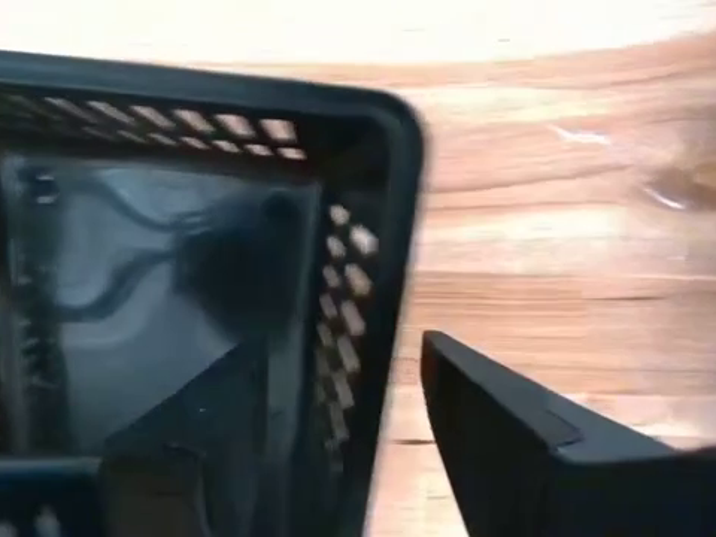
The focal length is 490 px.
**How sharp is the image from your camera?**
The image is blurry overall, with soft edges and little fine detail.

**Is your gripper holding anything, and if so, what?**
Apparently the basket's rim, between the fingers

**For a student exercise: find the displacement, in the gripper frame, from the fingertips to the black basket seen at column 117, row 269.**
6.4 centimeters to the left, then 0.7 centimeters up, then 3.4 centimeters forward

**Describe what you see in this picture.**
A black plastic basket with slotted sides and a dark object inside sits on a light wooden surface, with dark gripper fingers at the bottom edge.

